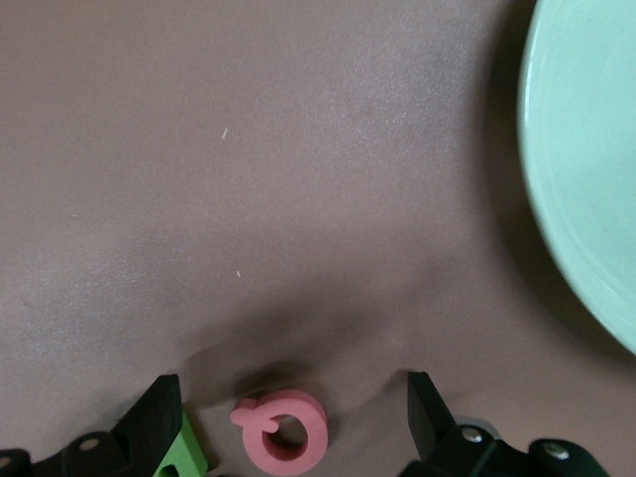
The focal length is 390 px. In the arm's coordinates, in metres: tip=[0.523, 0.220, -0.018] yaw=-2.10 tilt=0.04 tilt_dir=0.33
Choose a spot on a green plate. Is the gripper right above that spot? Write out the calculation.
Green plate: at (577, 91)
Going straight down, the gripper lands at: (295, 380)
Error right in the image: about 0.103 m
Error up in the image: about 0.113 m
Image right, in the arm's axes = (cos(yaw), sin(yaw)) = (cos(-2.10), sin(-2.10)) = (-0.505, -0.863)
Image up, in the arm's axes = (-sin(yaw), cos(yaw)) = (0.863, -0.505)
Move = error right * image right + error up * image up = 0.103 * (-0.505, -0.863) + 0.113 * (0.863, -0.505) = (0.046, -0.146) m
Goal = tip + move = (0.523, 0.220) + (0.046, -0.146) = (0.569, 0.074) m
Distance to move = sqrt(0.046^2 + (-0.146)^2) = 0.153 m
Lined up (within 0.02 m)? 0.153 >= 0.02, so no
